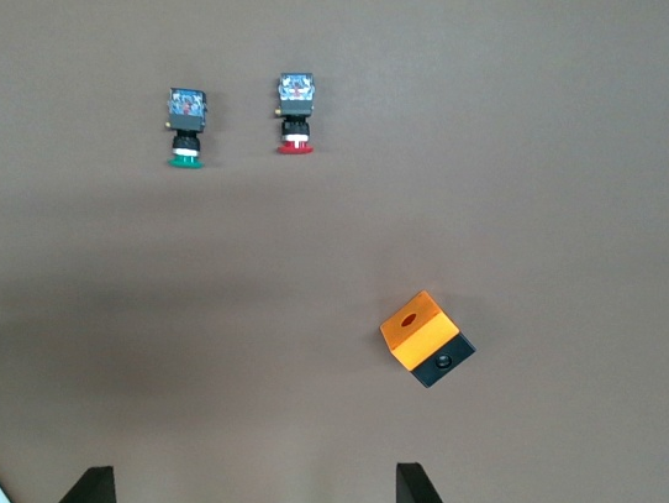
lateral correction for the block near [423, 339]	16.3 cm right
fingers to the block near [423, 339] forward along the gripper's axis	35.7 cm
